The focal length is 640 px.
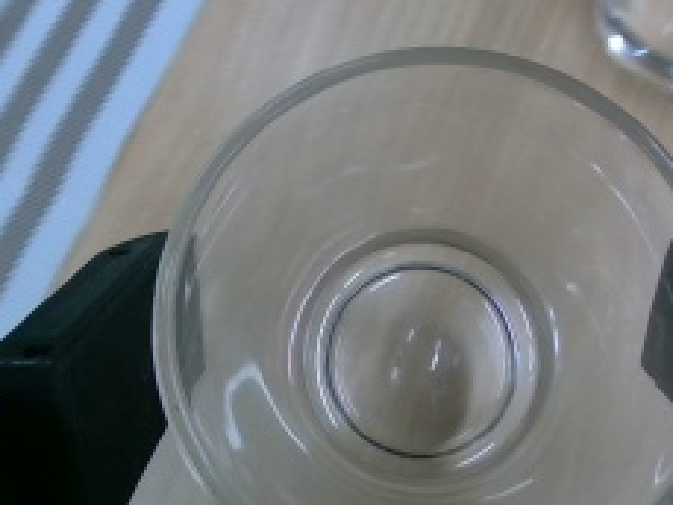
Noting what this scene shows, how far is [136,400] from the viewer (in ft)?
0.275

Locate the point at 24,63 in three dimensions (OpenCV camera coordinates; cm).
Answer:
(-11.1, -6.8, 23.0)

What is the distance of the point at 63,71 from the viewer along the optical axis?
0.228m

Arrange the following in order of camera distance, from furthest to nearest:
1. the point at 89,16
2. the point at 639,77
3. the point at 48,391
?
the point at 89,16 → the point at 639,77 → the point at 48,391

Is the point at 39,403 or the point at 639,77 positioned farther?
the point at 639,77

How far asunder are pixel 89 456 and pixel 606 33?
0.649ft

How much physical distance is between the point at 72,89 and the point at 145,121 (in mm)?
31

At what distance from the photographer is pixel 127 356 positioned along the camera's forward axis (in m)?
0.082

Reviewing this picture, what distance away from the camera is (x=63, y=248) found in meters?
0.210

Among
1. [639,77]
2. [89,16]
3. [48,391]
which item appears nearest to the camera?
[48,391]

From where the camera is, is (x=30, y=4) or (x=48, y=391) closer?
(x=48, y=391)

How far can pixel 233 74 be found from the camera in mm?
219

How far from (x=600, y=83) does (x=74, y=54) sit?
7.14 inches

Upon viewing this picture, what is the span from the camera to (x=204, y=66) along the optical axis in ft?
0.728

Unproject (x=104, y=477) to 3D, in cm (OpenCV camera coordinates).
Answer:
(-2.7, 2.6, 7.5)

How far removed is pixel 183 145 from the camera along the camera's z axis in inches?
8.46

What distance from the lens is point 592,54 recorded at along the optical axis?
20.5 centimetres

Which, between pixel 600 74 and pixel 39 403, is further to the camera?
pixel 600 74

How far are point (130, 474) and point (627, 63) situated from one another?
190 millimetres

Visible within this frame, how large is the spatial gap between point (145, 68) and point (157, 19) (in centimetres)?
2.0

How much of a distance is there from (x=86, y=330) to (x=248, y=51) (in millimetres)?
167

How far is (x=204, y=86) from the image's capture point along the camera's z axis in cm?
22.0

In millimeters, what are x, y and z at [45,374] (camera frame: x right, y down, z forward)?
(-30, 13, 67)
